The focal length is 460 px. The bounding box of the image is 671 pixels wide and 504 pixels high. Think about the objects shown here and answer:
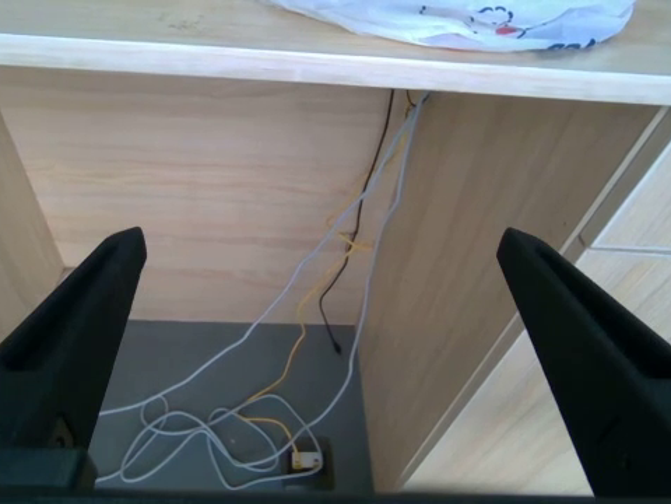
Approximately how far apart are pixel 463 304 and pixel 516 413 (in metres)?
0.17

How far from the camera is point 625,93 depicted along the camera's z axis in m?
0.26

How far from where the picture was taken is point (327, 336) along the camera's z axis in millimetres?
1285

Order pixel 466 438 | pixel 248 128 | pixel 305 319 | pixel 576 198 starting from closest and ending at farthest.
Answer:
pixel 576 198, pixel 466 438, pixel 248 128, pixel 305 319

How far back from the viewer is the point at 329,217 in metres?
1.04

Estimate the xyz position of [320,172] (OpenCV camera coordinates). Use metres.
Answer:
(-0.029, -0.158, 0.951)

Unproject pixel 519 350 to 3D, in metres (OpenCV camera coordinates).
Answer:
(0.207, 0.113, 0.547)

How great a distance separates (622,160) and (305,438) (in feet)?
3.03

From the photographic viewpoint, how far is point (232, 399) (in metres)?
1.14

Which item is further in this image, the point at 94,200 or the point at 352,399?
the point at 352,399

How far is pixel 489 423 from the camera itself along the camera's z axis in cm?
68.6

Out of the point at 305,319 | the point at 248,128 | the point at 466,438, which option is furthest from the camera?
the point at 305,319

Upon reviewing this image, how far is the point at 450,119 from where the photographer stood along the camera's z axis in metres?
0.73

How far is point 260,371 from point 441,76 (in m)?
1.07

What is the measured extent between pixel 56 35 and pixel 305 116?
67.1cm

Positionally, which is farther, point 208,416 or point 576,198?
point 208,416

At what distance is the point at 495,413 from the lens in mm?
663

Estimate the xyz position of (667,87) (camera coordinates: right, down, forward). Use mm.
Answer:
(170, -85, 259)

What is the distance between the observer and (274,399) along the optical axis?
3.777ft

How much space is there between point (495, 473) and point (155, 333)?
0.88m

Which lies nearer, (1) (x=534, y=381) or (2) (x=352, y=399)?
(1) (x=534, y=381)

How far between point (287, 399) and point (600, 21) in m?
1.05

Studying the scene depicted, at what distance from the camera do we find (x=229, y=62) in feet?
0.72
